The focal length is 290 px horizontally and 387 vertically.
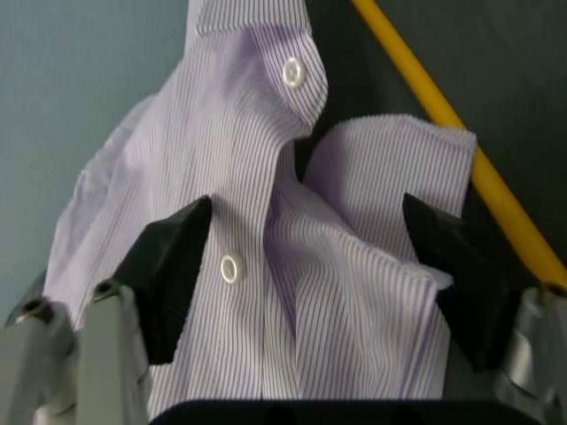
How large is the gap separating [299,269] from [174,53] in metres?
0.399

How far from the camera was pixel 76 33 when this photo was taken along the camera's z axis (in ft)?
1.224

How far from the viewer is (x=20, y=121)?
1.398ft

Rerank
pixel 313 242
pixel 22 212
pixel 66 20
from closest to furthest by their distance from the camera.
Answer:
pixel 313 242
pixel 66 20
pixel 22 212

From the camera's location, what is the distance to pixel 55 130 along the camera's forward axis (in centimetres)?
45.4

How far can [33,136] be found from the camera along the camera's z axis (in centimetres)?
44.8

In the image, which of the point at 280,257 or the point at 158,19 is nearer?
the point at 280,257

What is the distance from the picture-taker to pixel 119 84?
439 millimetres

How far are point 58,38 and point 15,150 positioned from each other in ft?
0.604

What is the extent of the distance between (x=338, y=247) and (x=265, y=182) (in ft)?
0.131

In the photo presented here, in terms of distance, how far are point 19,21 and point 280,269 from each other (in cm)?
42.4

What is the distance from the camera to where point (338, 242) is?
12.8 cm

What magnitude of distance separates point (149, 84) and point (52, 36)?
0.404 ft

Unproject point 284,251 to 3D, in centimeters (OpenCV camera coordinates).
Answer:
(0.2, 1.4, 14.0)

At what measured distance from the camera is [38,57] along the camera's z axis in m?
0.378

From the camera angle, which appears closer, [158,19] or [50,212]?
[158,19]

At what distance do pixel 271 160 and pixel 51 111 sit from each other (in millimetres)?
464

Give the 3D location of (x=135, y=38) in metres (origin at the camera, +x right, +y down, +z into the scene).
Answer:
(-0.205, -0.185, 0.402)

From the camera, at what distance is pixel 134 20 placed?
1.268 feet

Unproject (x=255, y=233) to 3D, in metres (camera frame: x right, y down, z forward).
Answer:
(-0.012, 0.007, 0.136)

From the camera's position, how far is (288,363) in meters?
0.132

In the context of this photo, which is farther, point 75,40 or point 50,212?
point 50,212

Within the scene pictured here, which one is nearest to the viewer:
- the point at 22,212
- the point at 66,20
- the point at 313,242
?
the point at 313,242
